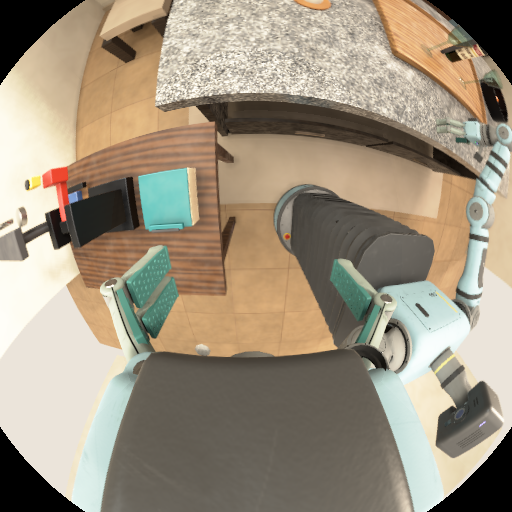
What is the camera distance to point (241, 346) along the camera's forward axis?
2.006 metres

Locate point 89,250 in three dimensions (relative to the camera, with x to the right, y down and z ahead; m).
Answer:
(-0.665, -0.022, 0.530)

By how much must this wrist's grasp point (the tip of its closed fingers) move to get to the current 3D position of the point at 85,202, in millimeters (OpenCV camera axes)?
(-379, -131, 146)

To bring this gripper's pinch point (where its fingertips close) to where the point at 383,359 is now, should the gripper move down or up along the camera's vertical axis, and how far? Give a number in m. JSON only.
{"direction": "down", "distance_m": 0.018}

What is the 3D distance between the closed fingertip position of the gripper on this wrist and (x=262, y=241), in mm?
1322

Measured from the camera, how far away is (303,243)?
2.919 feet

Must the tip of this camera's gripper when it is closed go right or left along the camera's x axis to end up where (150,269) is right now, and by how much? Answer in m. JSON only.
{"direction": "left", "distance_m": 0.060}

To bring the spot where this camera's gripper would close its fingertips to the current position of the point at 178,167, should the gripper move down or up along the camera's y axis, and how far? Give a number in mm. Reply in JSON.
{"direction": "up", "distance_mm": 253}

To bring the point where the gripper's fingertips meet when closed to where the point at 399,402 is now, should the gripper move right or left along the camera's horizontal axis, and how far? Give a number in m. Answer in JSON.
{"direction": "right", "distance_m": 0.036}

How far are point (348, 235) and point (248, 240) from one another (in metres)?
1.026

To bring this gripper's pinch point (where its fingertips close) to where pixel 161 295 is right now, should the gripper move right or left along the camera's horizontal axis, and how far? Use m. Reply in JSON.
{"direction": "left", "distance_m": 0.061}

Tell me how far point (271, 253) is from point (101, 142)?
5.998 ft

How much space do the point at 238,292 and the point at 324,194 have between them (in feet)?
3.613

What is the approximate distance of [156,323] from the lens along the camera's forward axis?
0.327ft

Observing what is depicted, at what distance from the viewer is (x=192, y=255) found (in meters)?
0.552

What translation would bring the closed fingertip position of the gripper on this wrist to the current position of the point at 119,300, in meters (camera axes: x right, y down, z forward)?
(-0.058, 0.009, -0.067)

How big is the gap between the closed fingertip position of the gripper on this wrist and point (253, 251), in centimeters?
135.1

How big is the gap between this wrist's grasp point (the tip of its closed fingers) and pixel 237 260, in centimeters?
139.0

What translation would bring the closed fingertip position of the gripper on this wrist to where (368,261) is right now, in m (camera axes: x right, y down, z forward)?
(0.271, 0.002, 0.254)

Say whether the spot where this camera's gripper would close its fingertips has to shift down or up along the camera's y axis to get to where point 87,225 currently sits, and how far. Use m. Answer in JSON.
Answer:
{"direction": "up", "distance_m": 0.080}
